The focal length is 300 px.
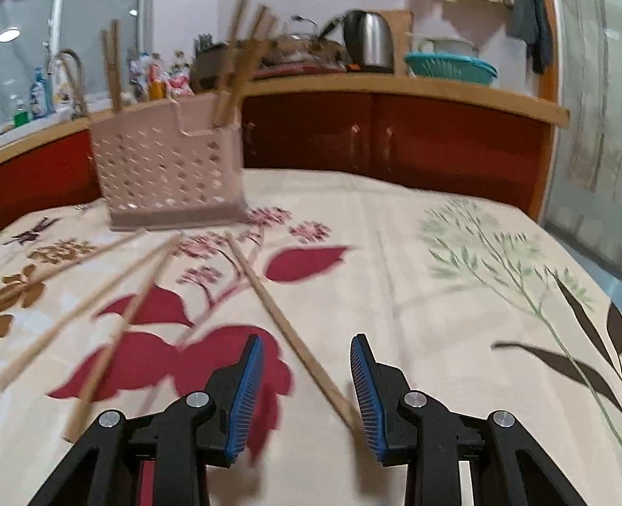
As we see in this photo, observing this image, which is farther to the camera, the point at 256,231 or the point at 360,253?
the point at 256,231

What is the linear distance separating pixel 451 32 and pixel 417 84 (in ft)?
2.113

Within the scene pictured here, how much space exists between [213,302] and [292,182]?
13.04 inches

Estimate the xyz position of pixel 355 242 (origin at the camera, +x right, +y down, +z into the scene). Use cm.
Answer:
(4.2, -1.0, 28.0)

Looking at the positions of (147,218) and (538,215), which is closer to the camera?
(147,218)

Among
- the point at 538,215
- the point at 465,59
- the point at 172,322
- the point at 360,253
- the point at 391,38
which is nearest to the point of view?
the point at 172,322

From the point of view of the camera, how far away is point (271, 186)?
0.470 metres

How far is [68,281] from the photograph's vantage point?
22.8 cm

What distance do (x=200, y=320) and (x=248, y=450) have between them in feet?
0.328

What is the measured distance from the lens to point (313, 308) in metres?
0.199

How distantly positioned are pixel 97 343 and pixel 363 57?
848 mm

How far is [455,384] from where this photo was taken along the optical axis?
138 millimetres

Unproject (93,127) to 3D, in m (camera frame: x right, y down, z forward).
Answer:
(-0.250, -0.150, 0.257)

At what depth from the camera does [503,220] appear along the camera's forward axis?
1.121 ft

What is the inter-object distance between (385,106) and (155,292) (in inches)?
22.76

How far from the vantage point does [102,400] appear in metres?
0.124

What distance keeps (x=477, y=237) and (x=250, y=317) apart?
0.252 metres

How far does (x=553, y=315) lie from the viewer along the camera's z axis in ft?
0.586

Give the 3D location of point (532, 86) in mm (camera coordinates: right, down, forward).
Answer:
(763, -588, 697)

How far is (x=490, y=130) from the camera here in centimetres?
46.8

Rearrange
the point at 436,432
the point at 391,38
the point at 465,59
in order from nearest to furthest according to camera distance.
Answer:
the point at 436,432 → the point at 465,59 → the point at 391,38

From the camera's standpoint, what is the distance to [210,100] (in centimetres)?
30.2

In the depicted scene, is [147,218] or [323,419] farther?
[147,218]
